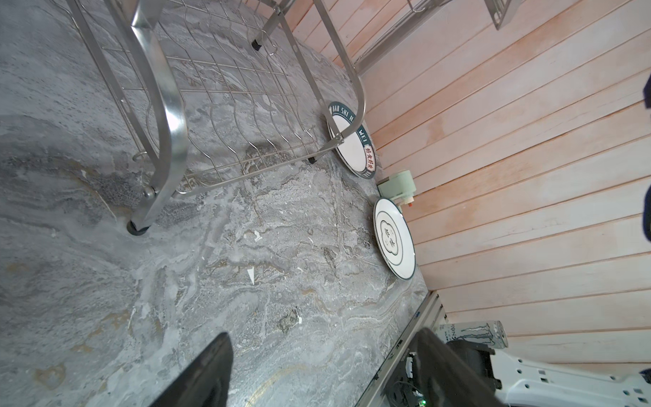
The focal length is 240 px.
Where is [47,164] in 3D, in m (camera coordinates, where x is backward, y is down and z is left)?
(-0.196, -0.030, 0.229)

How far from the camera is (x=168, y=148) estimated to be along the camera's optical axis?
0.14 m

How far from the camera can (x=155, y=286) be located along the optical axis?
0.22 metres

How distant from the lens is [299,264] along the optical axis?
1.196 ft

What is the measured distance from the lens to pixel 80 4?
258 mm

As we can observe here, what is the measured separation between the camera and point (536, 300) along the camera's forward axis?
0.62 meters

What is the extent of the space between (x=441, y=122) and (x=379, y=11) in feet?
1.11

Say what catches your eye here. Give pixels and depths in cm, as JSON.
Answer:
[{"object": "cloud plate", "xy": [394, 238], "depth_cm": 62.9}, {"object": "lettered plate", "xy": [356, 152], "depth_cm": 63.4}]

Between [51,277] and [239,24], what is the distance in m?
0.46

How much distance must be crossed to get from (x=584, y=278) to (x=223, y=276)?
2.614 feet

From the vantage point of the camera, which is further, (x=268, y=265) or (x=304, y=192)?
(x=304, y=192)

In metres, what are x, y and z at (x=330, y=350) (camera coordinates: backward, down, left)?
(-0.353, 0.203, -0.007)

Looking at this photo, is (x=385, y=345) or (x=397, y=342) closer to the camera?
(x=385, y=345)

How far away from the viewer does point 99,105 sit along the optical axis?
23.9cm

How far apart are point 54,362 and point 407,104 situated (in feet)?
2.78

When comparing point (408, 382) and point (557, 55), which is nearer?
point (408, 382)

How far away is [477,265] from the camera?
0.69 metres

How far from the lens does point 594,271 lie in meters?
0.56
